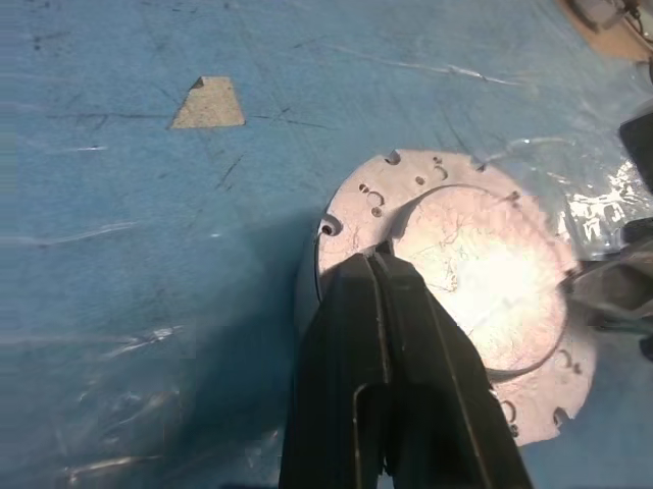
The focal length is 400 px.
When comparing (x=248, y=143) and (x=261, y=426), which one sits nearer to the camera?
(x=261, y=426)

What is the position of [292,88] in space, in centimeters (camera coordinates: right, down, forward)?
(-1.5, -7.0, 17.9)

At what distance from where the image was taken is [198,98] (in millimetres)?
149

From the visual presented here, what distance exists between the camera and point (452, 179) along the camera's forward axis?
0.13 meters

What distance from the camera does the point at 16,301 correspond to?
93mm

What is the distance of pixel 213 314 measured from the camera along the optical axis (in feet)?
0.38

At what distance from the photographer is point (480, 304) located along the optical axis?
11.3 centimetres

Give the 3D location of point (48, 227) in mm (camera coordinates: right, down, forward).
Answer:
(-72, -5, 103)

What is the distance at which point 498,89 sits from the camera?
0.30 m

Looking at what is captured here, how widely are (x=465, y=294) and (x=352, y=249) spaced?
3.4 centimetres

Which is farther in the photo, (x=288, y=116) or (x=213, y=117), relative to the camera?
(x=288, y=116)

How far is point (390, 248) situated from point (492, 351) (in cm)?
3.9

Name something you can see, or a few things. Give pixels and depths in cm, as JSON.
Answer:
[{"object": "lid", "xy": [459, 286], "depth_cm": 11.3}]

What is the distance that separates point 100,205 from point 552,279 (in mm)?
136

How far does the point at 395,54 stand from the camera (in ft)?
0.80

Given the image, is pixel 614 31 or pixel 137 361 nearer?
pixel 137 361

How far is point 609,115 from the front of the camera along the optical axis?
41.5 cm

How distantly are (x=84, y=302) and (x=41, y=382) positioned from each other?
0.02 metres
